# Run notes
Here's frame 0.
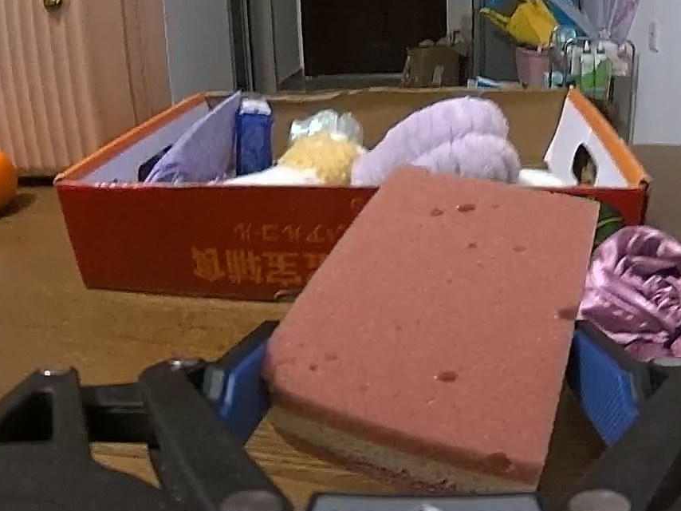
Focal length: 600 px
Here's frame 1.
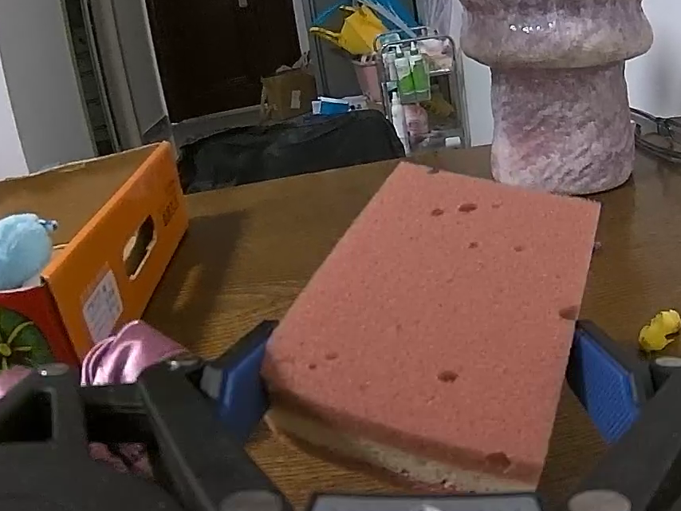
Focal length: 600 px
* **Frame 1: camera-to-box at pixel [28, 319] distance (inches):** 8.4
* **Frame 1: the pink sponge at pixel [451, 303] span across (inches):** 2.5
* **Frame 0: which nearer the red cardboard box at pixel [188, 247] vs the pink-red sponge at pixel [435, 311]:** pink-red sponge
